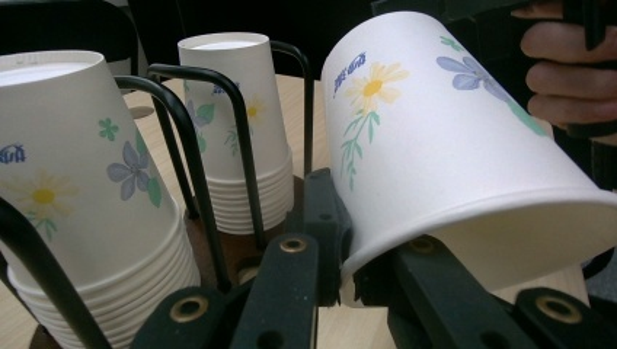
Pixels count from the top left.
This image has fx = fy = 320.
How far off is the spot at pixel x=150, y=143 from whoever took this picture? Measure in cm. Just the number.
36.8
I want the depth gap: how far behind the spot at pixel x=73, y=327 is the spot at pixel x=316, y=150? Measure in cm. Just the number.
24.5
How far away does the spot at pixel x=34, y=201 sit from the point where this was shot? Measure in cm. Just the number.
10.7
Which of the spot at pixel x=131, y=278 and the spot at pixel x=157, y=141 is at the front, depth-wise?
spot at pixel x=131, y=278
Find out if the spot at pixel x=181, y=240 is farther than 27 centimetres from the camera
Nope.
